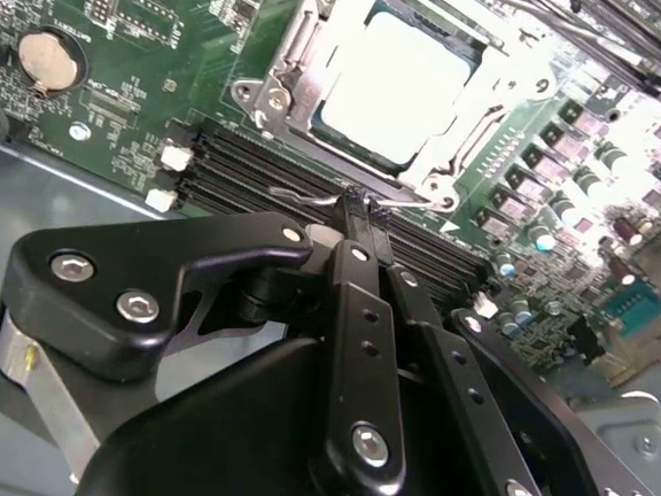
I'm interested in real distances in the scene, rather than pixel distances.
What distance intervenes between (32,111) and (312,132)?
0.111m

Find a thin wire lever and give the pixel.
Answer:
[300,198]

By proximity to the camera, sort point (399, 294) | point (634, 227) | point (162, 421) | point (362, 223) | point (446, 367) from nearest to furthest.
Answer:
point (162, 421) < point (446, 367) < point (399, 294) < point (362, 223) < point (634, 227)

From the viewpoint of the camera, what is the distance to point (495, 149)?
7.12 inches

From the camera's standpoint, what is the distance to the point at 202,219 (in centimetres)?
10.0

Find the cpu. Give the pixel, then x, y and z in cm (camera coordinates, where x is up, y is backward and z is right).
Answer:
(397, 84), at (5.7, -16.0, 2.3)

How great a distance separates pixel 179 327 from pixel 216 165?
0.105 metres

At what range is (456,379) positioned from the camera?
8.5cm

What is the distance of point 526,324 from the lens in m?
0.234

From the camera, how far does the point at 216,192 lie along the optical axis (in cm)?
19.1

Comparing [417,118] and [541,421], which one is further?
[417,118]

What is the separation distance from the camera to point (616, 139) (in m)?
0.178

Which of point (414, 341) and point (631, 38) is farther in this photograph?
point (631, 38)

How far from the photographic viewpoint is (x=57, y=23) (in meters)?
0.158

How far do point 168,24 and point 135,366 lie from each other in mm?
134

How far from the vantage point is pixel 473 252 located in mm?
209

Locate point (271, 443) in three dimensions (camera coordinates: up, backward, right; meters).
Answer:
(-0.028, -0.064, -0.008)

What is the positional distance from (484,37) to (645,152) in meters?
0.082

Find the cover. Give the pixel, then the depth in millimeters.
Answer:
(290, 59), 158 millimeters

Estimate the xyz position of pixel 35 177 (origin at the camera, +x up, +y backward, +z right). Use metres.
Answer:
(0.028, -0.175, -0.116)
